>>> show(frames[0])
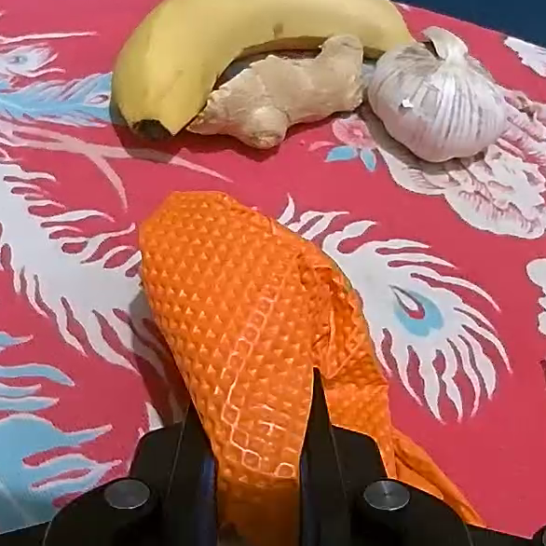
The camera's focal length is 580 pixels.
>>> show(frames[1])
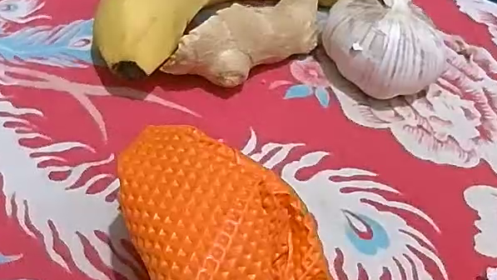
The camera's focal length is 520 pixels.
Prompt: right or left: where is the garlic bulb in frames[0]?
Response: Right

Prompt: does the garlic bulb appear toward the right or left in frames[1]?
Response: Right

